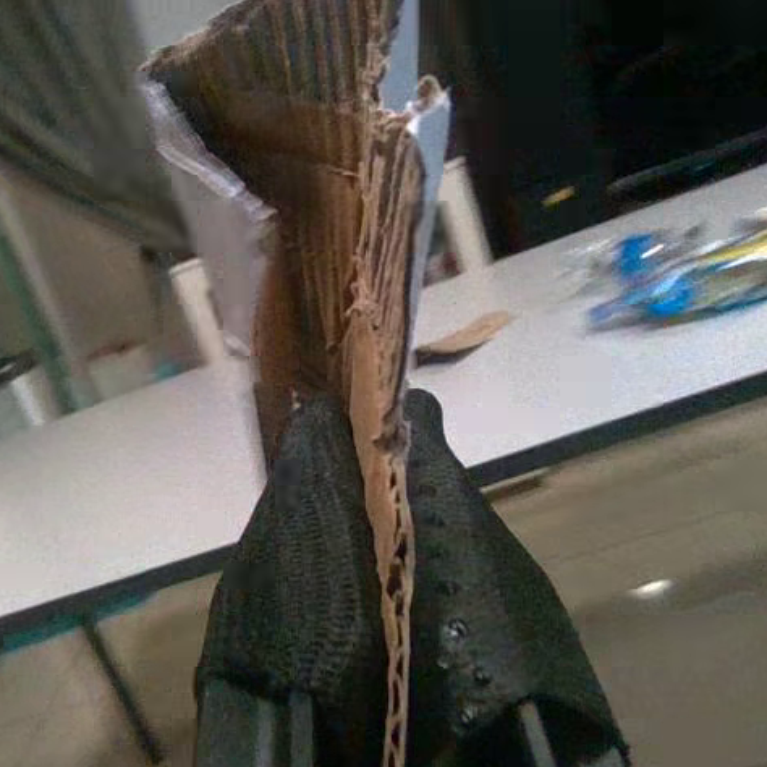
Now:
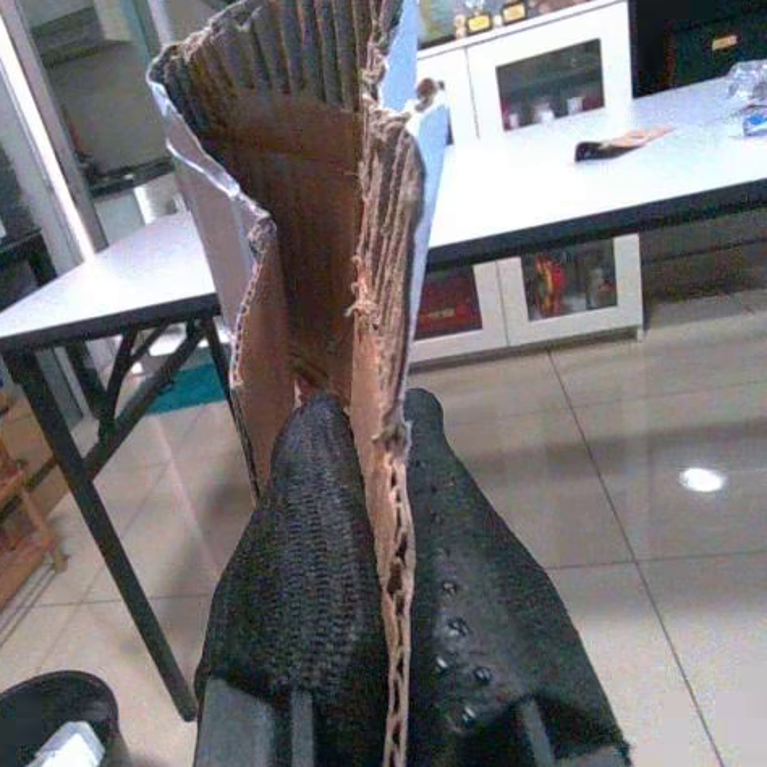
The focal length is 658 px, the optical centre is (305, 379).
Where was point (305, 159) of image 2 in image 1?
moved
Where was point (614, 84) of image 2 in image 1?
[465, 247]
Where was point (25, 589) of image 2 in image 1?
out of view
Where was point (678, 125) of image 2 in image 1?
[521, 312]
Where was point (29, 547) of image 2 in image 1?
out of view
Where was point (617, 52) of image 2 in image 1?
[464, 213]
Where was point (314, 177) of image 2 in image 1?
moved
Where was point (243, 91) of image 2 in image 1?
moved
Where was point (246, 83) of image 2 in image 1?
moved
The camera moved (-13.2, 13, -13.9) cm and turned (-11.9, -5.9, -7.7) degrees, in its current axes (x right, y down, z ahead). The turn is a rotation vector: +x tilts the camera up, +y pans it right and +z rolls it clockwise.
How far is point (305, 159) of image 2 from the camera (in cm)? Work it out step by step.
In image 1: it moved, so can't triangulate
Estimated depth ≈ 12.7 cm
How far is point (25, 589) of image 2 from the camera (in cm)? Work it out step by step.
In image 1: out of view, so can't triangulate
Estimated depth ≈ 140.8 cm
